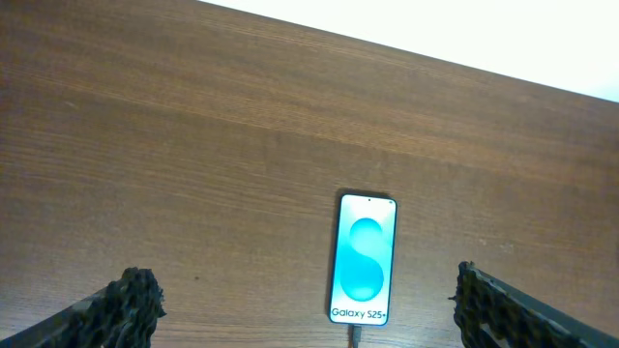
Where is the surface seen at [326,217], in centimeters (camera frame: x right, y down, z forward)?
(2.0, 5.4, 40.2)

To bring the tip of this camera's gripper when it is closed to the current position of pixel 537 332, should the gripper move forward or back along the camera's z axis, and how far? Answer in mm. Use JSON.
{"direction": "back", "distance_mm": 29}

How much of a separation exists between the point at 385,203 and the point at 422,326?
16.8 cm

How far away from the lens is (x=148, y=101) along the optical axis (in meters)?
0.380

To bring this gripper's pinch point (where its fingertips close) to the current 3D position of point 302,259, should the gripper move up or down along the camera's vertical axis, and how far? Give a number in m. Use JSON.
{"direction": "down", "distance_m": 0.072}

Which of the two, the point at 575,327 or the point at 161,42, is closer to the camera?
the point at 575,327

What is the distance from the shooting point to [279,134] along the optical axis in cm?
40.3

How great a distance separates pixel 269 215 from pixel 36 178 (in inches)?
10.44

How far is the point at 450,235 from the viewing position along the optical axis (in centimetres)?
42.9

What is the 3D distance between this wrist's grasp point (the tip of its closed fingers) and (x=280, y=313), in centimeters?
31.6

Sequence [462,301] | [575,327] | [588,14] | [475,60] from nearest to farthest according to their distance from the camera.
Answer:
[575,327]
[462,301]
[588,14]
[475,60]

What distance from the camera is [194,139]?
15.15 inches

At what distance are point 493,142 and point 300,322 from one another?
1.211ft

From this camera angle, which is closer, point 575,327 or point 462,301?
point 575,327

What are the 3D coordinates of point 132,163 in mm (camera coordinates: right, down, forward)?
(-211, -13, 369)

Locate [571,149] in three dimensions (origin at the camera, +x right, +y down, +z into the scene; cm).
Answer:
(40.2, -3.9, 48.0)

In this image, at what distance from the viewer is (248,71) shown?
405 millimetres

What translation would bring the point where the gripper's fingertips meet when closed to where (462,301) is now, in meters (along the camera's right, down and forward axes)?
(0.048, 0.005, 0.001)

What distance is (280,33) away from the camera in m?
0.418

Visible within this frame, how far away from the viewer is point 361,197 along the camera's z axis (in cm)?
40.4

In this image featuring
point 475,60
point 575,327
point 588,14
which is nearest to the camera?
point 575,327

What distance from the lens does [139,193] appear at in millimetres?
367

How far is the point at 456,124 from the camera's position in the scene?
0.450 meters

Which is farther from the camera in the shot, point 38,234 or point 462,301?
point 38,234

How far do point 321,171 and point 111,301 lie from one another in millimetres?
340

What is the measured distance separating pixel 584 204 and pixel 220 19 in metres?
0.593

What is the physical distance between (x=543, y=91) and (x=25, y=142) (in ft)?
2.306
